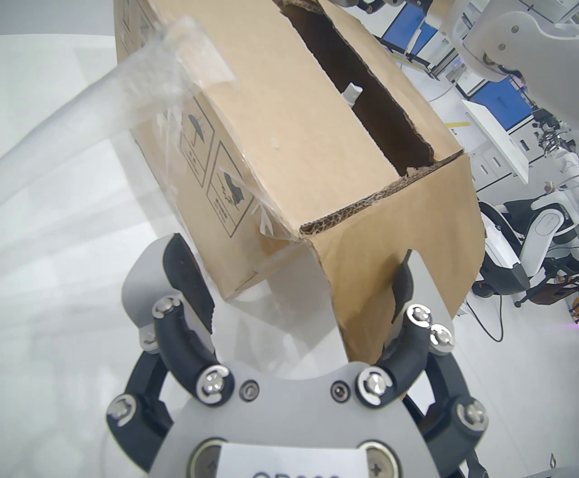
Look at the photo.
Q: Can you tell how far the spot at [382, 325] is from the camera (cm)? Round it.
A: 12
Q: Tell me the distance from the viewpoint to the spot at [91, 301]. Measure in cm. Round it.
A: 17
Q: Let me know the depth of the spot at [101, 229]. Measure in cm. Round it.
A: 19
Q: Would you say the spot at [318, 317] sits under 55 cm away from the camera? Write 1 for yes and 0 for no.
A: 1
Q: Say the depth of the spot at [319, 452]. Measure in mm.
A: 45
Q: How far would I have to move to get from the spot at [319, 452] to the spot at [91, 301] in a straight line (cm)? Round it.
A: 22
